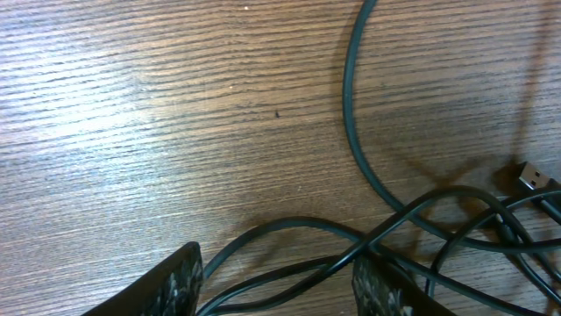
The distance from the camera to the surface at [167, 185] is 0.12 m.
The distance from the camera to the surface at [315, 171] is 0.13 m.
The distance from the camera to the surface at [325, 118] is 0.12 m.
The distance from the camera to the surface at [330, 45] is 0.12 m.
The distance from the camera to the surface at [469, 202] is 0.13 m.
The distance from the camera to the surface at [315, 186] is 0.13 m.
